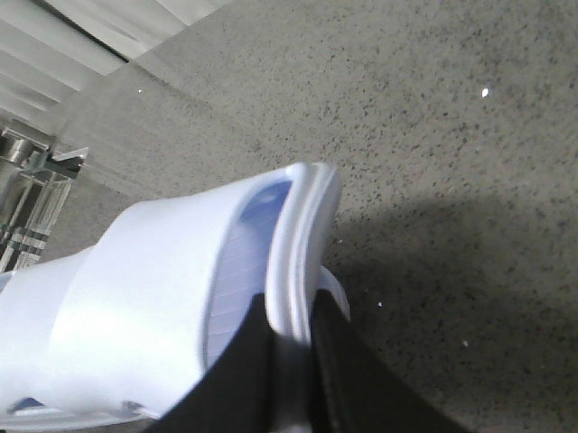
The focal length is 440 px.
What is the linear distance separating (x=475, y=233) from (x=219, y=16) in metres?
0.491

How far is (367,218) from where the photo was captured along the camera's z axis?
0.275m

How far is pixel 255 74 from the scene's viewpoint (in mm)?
457

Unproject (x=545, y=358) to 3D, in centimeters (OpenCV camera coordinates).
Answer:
(10.2, 6.1, 18.0)

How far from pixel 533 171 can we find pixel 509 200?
0.057 feet

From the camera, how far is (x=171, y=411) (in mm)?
67

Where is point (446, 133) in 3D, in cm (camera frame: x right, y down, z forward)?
(9.0, -4.3, 26.0)

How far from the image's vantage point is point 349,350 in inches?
3.31

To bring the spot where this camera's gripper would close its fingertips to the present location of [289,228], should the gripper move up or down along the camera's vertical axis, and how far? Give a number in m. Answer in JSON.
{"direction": "up", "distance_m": 0.027}

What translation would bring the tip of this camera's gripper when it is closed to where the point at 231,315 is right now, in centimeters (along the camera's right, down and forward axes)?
(-1.9, 0.1, 1.7)

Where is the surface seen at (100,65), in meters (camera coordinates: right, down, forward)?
(-0.374, -0.277, 0.869)

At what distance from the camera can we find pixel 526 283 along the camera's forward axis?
19.7 centimetres

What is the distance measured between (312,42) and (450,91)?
0.174 metres

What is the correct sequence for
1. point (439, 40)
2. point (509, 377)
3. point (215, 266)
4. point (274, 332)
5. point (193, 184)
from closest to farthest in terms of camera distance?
point (274, 332)
point (215, 266)
point (509, 377)
point (439, 40)
point (193, 184)

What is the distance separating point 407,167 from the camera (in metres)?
0.269

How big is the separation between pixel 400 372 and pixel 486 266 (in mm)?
66

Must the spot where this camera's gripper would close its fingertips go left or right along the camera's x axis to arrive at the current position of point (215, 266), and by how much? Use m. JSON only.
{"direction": "left", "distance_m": 0.022}

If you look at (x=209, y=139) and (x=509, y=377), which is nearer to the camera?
(x=509, y=377)

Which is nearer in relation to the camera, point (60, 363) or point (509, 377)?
point (60, 363)

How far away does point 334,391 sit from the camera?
0.071m

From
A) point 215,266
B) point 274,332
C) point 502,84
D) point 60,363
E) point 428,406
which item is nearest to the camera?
point 428,406

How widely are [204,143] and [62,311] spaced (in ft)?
1.104

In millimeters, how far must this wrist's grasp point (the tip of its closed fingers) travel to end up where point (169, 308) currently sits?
36

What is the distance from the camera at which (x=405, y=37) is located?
31.8cm

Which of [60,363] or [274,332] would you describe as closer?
[274,332]

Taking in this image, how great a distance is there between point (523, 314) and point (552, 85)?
11.8cm

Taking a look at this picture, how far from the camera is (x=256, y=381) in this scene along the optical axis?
0.075m
